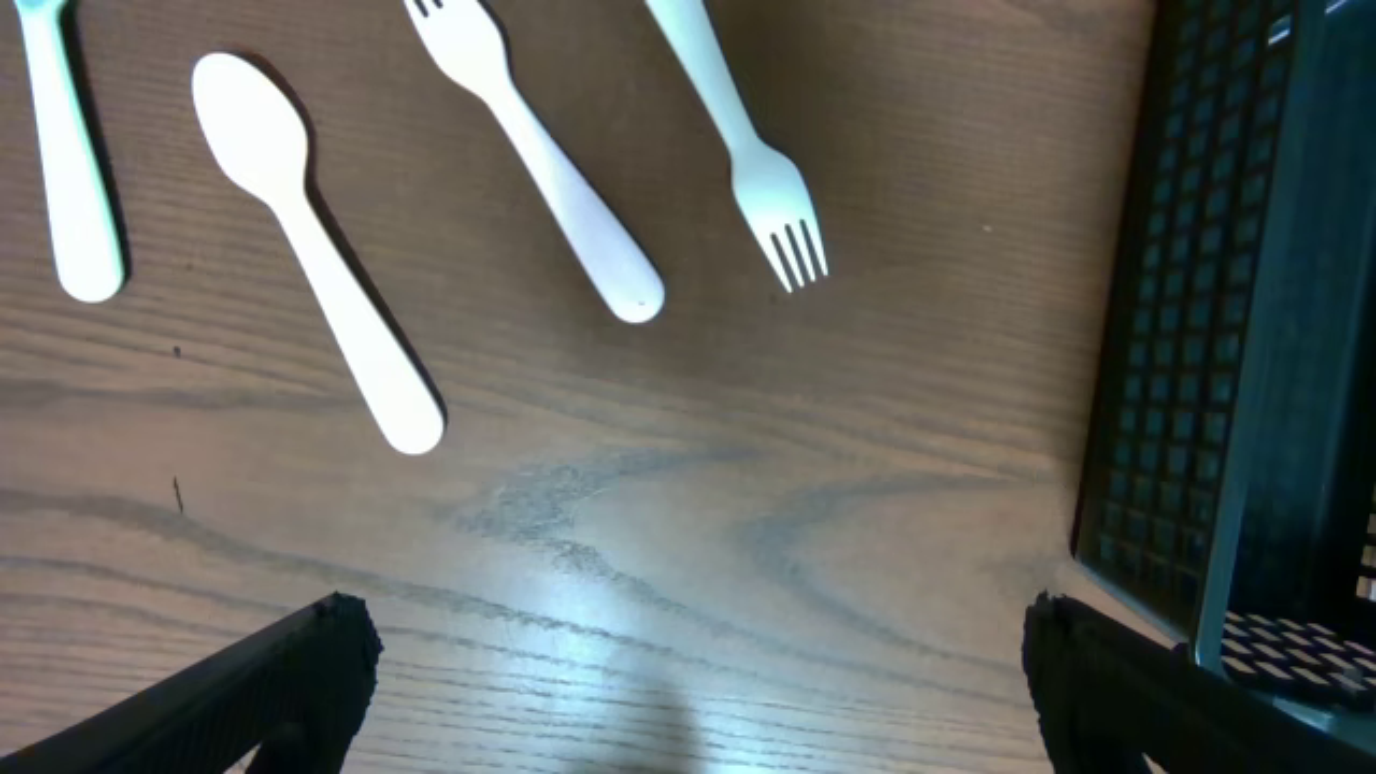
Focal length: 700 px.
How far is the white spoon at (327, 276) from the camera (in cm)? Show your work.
Actual span ~ 16.6 cm
Endpoints: (216, 53), (415, 452)
Span in pixels = sqrt((415 - 216)**2 + (452 - 53)**2) = 446 px
Depth = focal length * actual span / span in pixels = 700 * 16.6 / 446 = 26.1 cm
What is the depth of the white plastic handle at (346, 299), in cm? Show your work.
Actual span ~ 10.7 cm
Endpoints: (293, 201), (427, 450)
Span in pixels = sqrt((427 - 293)**2 + (450 - 201)**2) = 283 px
Depth = focal length * actual span / span in pixels = 700 * 10.7 / 283 = 26.5 cm
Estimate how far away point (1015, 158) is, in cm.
27.6
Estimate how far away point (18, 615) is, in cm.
26.0
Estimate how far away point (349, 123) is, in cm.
26.3
